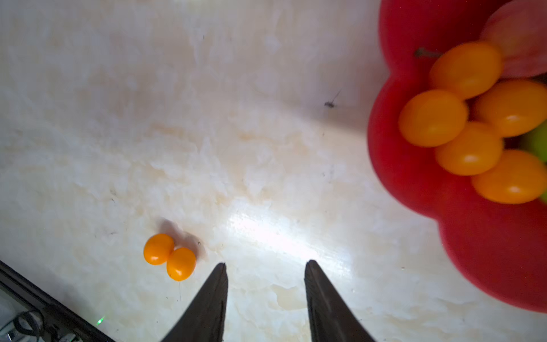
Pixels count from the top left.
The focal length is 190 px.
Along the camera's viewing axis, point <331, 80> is 0.166 meters out.
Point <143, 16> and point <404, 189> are 0.290 meters apart.
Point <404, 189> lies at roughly 0.122 meters from the camera.
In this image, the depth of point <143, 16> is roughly 0.209 meters.
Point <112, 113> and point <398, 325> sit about 0.383 meters from each other.
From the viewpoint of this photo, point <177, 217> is 0.237 meters away.
